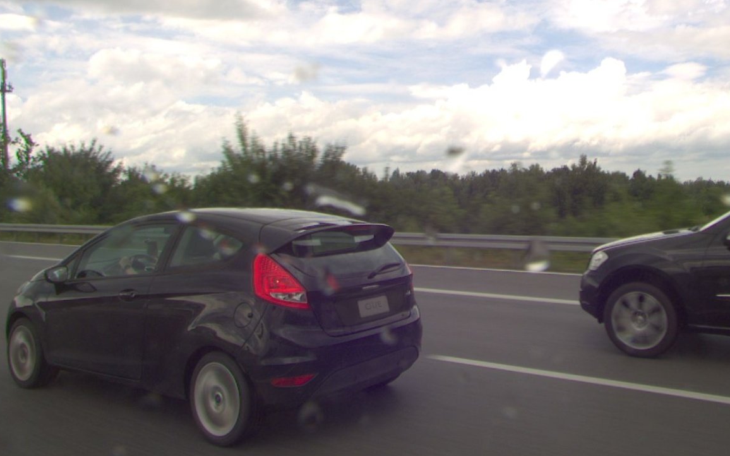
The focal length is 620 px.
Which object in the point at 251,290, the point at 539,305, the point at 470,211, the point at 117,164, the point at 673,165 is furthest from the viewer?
the point at 117,164

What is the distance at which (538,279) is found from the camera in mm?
12176

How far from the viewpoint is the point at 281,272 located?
3774mm

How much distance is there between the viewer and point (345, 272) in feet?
11.5

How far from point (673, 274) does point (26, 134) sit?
69636 mm

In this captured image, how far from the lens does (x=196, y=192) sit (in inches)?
1269

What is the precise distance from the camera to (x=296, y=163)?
93.6 feet

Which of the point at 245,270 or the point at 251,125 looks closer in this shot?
the point at 245,270

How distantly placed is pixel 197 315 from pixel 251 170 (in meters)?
22.9

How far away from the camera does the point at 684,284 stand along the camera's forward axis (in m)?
5.59

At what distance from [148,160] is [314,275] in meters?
39.3

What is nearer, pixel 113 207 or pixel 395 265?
pixel 395 265

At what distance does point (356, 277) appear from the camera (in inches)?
133

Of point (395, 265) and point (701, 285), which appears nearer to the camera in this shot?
point (395, 265)

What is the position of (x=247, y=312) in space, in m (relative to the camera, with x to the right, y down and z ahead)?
(-0.69, 0.48, 3.88)

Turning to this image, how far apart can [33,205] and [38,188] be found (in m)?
1.31

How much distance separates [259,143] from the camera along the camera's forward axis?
2644cm

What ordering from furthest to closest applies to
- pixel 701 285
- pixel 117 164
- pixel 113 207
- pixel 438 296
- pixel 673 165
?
pixel 117 164 → pixel 113 207 → pixel 673 165 → pixel 701 285 → pixel 438 296

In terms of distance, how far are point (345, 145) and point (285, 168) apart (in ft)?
10.9

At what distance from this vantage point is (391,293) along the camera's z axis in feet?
11.0

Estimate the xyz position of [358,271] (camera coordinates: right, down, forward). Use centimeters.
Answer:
(-3, 23, 351)

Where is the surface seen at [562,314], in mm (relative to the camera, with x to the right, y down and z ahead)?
(2699, 1146, 8260)

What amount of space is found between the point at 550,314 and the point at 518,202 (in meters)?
12.1
